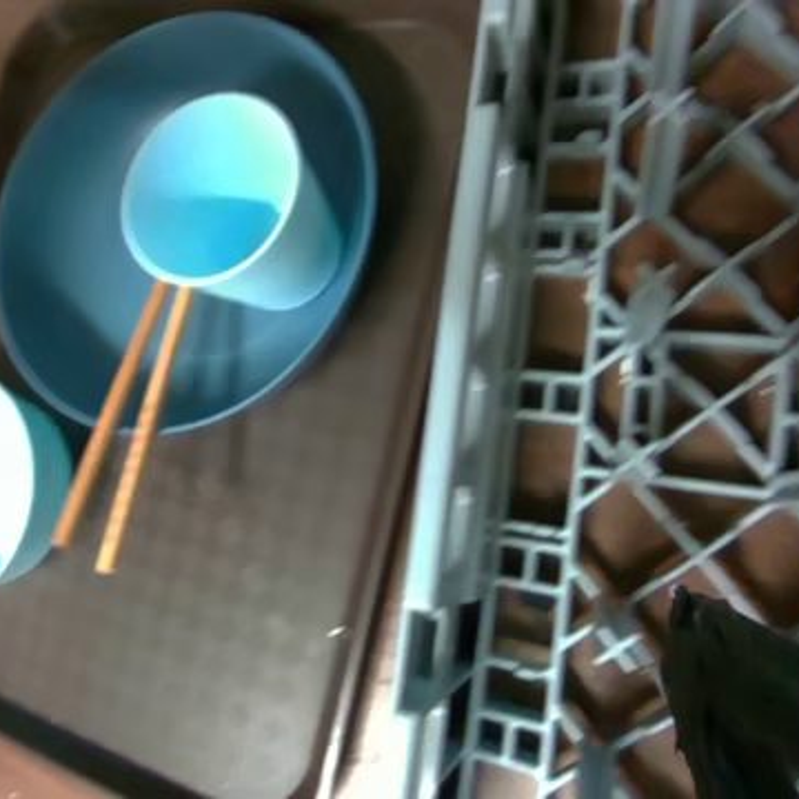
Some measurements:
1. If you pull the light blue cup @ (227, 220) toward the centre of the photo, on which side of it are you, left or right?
right
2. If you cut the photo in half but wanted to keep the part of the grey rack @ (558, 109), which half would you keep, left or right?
right
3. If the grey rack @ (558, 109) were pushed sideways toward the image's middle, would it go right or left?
left
